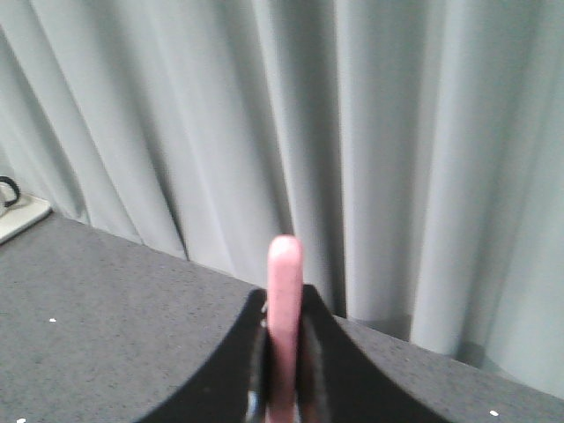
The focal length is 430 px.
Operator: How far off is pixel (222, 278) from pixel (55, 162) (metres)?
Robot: 0.371
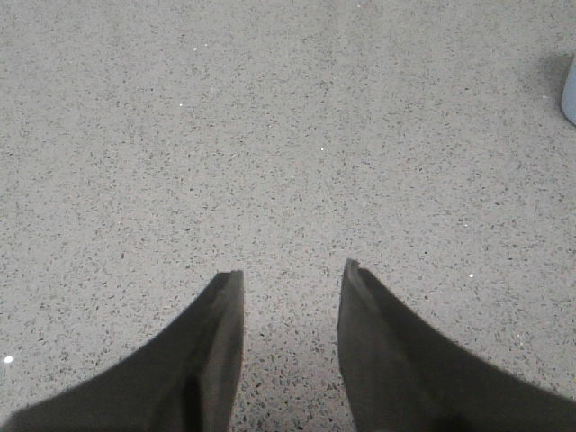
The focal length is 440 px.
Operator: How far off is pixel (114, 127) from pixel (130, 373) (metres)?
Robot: 0.350
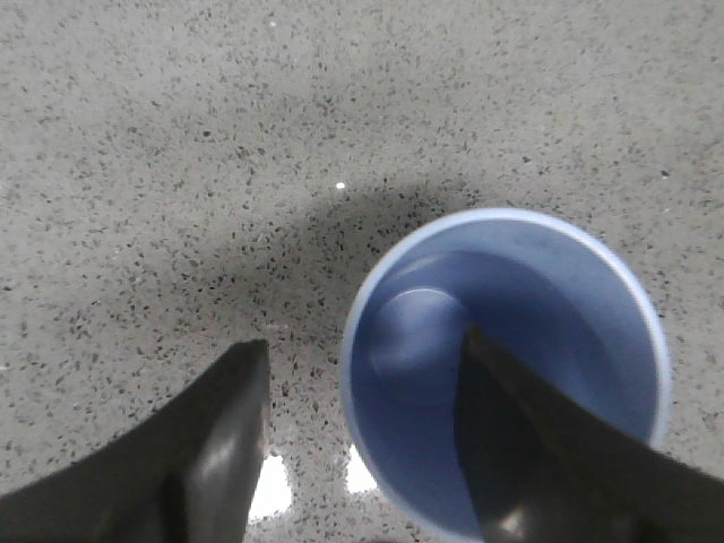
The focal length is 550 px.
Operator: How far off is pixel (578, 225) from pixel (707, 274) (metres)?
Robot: 0.061
